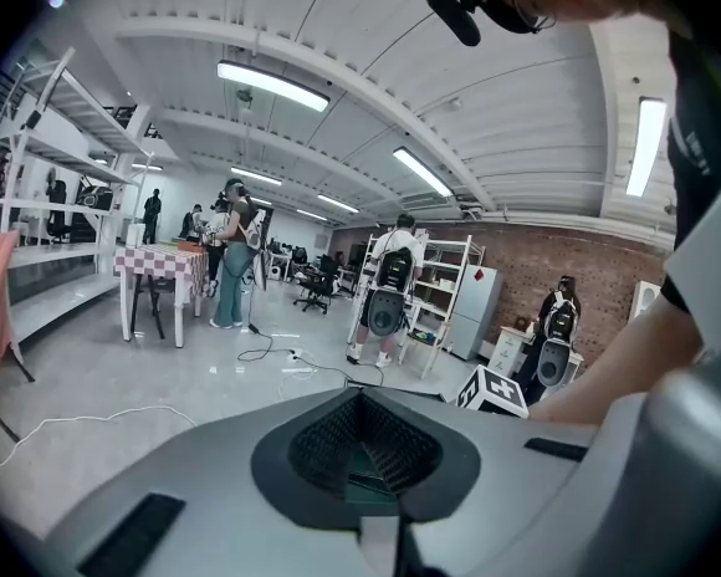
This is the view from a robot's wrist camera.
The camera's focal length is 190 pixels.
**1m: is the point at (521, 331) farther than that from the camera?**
yes

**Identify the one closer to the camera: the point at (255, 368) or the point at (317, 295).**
That would be the point at (255, 368).

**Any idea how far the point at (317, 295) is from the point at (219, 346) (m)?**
Estimated: 2.15m.

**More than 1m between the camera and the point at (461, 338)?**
yes

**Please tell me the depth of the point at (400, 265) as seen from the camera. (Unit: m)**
Its depth is about 1.63m.

